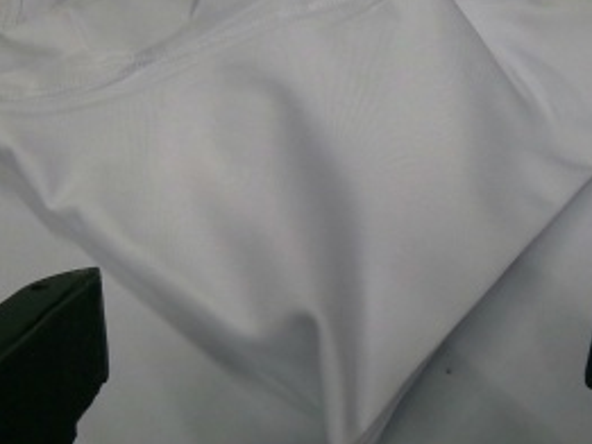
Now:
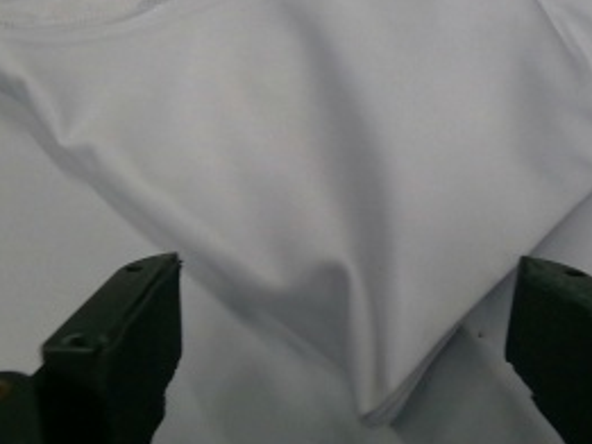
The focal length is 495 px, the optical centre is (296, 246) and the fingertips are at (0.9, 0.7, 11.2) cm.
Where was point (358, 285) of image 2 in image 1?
[327, 334]
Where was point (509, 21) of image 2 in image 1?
[462, 67]
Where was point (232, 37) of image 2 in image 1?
[206, 97]
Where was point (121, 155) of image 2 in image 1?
[105, 215]
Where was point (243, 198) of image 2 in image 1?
[219, 252]
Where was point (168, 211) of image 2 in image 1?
[150, 267]
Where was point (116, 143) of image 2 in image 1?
[100, 205]
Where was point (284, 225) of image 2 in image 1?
[258, 276]
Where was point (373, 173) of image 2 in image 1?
[340, 221]
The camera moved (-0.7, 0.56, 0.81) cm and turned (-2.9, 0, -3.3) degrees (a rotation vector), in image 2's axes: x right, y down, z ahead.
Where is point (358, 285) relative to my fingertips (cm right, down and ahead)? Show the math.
Match in image 1: (327, 334)
Lens distortion: small
Without the rotation = (327, 334) rotated by (2.9, 0, 3.3) degrees = (322, 310)
Shift in x = 322 - 358 = -36 px
Pixels from centre = 322 - 296 = 26 px
Depth = (focal length * move right - pixels from centre * move ahead) / shift = (495 * (-0.7) - 26 * 0.81) / (-36) = (-346.5 - 21.06) / (-36) = -367.56 / (-36) = 10.2 cm
Right of the camera = (x - centre x) * depth / focal length = (358 - 296) * 10.2 / 495 = 1.3 cm
Down from the camera = (y - centre y) * depth / focal length = (285 - 246) * 10.2 / 495 = 0.8 cm
Offset = (right, down, depth) - fingertips = (1.3, 0.8, 10.2) - (0.9, 0.7, 11.2) = (0.4, 0.1, -1.0) cm
Between the fingers? yes
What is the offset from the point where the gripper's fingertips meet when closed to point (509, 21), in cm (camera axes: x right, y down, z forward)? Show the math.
Match in image 1: (462, 67)
Lens distortion: small
Without the rotation = (462, 67) rotated by (2.9, 0, 3.3) degrees = (476, 48)
Shift in x = 476 - 509 = -33 px
Pixels from centre = 476 - 296 = 180 px
Depth = (focal length * move right - pixels from centre * move ahead) / shift = (495 * (-0.7) - 180 * 0.81) / (-33) = (-346.5 - 145.8) / (-33) = -492.3 / (-33) = 14.9 cm
Right of the camera ≈ 6.5 cm
Down from the camera ≈ -6.9 cm
Offset = (right, down, depth) - fingertips = (6.5, -6.9, 14.9) - (0.9, 0.7, 11.2) = (5.6, -7.6, 3.7) cm
Between the fingers? no
